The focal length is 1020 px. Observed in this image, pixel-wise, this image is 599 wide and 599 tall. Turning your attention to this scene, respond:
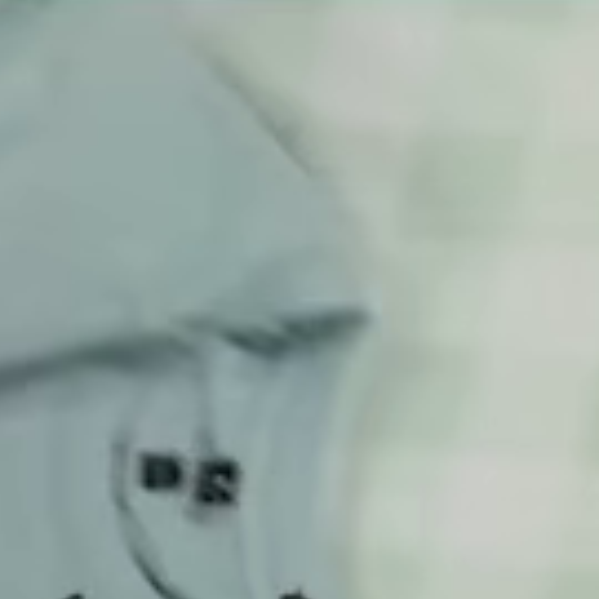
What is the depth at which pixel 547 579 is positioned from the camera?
365 millimetres

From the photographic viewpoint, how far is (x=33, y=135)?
38.9cm

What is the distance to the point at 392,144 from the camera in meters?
0.374

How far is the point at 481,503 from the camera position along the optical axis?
1.203 ft

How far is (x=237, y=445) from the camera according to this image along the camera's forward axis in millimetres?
375

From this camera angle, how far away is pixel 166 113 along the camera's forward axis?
0.384m

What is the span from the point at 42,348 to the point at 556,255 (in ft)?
0.620

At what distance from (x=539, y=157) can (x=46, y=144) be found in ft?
0.584

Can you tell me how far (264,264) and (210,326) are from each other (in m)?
0.030

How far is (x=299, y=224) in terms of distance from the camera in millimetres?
376

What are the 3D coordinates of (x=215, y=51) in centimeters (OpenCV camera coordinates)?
(-3.1, -9.0, 38.3)

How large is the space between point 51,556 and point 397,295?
0.543ft

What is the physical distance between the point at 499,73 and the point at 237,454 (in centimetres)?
16.1

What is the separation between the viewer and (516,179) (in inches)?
14.51

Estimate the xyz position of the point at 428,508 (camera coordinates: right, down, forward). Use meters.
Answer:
(0.046, 0.075, 0.368)

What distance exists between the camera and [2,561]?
38.4 centimetres

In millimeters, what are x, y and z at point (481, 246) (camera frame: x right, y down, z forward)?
(62, -18, 368)

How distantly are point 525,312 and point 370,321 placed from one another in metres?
0.053
